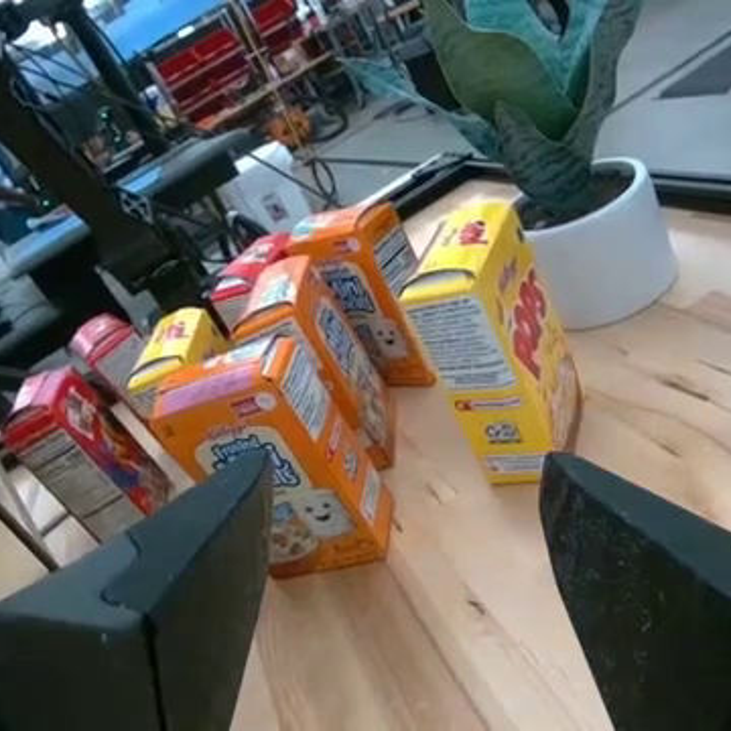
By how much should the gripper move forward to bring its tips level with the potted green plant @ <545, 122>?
31.3 cm
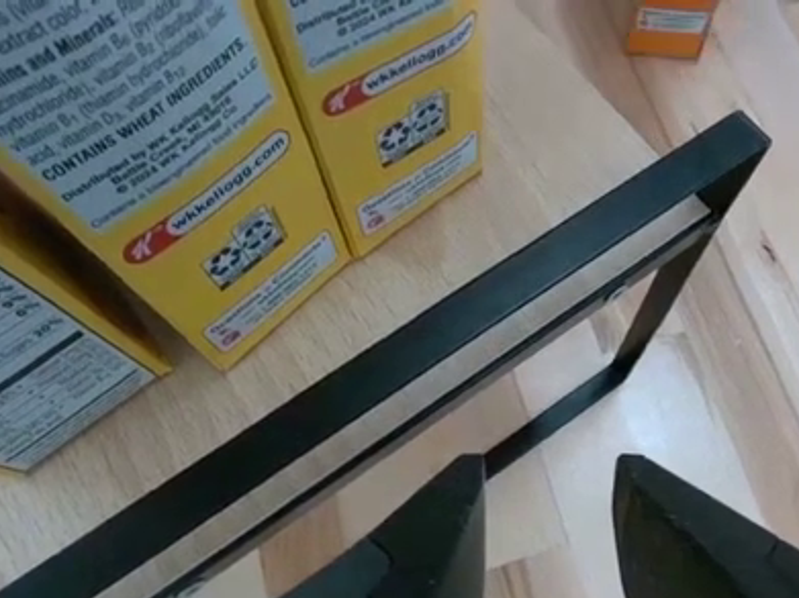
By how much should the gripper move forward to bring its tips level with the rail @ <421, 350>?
2.8 cm
